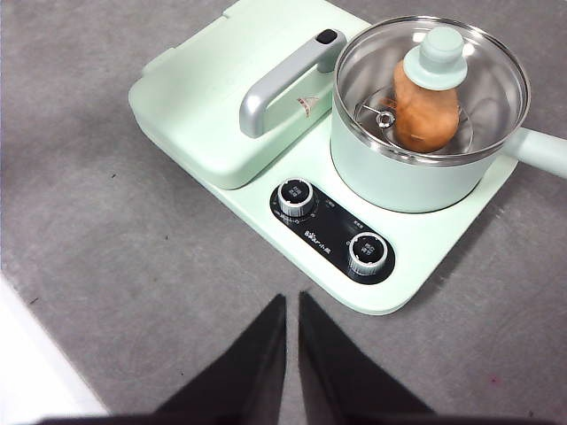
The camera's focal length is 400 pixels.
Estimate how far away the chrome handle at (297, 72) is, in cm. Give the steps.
Real size ≈ 13.6 cm
Edges: (240, 125), (341, 33)
Size in pixels = √((341 - 240)² + (125 - 33)²) = 137 px
Distance from the camera = focal length × real size / size in pixels = 400 × 13.6 / 137 = 39.7 cm
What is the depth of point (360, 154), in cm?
33.5
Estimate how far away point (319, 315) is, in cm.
10.4
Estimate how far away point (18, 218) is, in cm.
45.6
